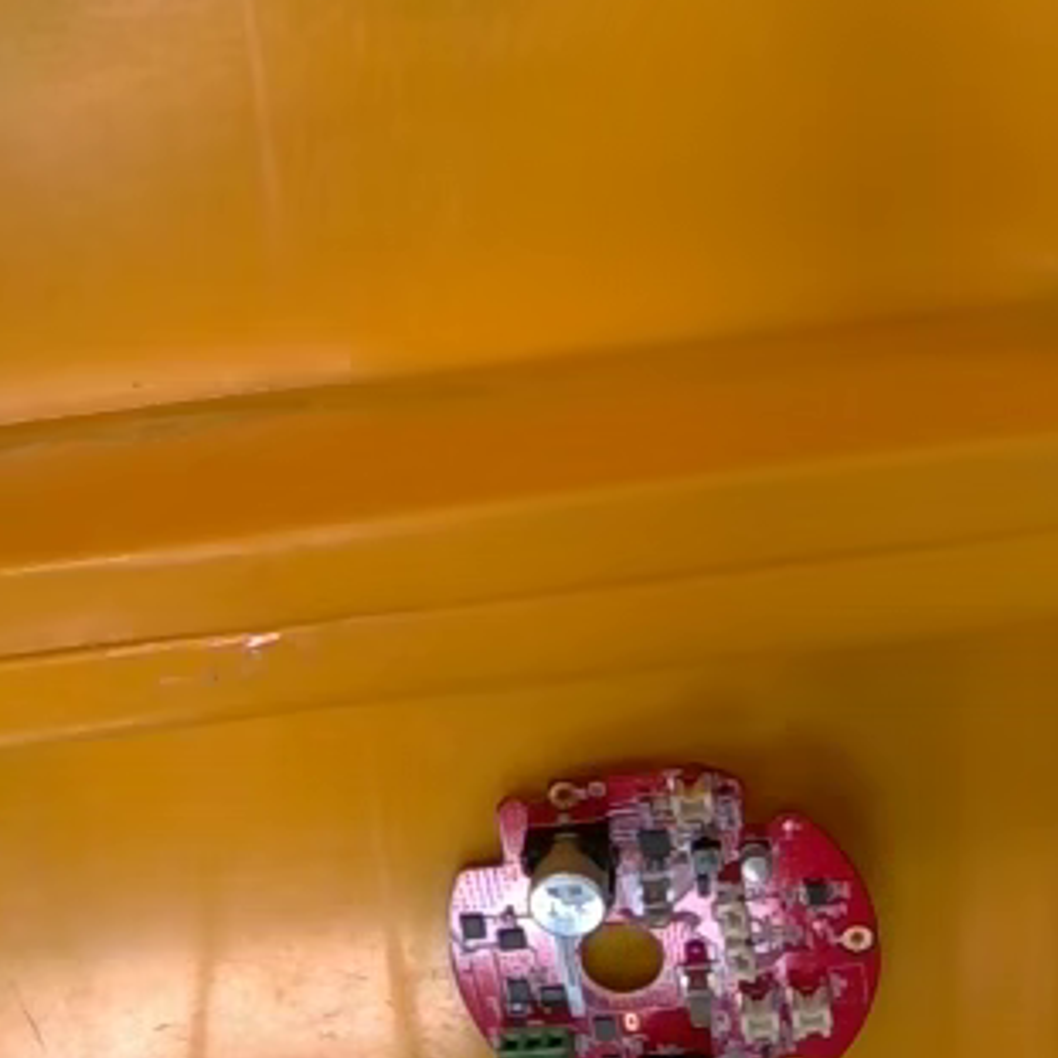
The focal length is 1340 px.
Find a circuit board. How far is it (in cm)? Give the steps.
Position in the image: (648, 944)
Opposite edges: (463, 873), (854, 1032)
Apparent size = sqrt((854 - 463)^2 + (1032 - 873)^2) = 422 px
True size ≈ 9.1 cm
Depth = focal length * true size / apparent size = 1340 * 9.1 / 422 = 28.9 cm
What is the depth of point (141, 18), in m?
0.23
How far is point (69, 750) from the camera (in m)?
0.28
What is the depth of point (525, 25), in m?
0.23
